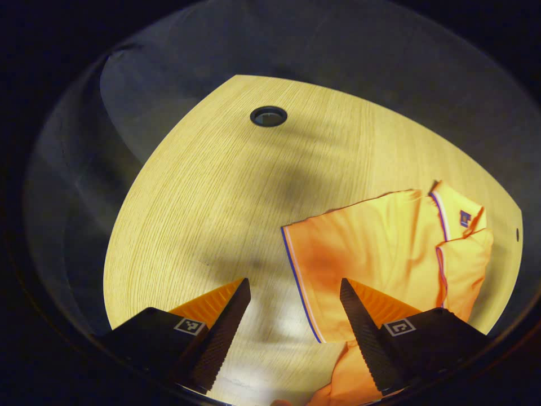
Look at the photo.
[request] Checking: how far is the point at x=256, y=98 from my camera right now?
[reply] 28.4 centimeters
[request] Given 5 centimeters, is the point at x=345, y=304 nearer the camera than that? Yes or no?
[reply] no
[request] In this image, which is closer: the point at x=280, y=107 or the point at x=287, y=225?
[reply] the point at x=287, y=225
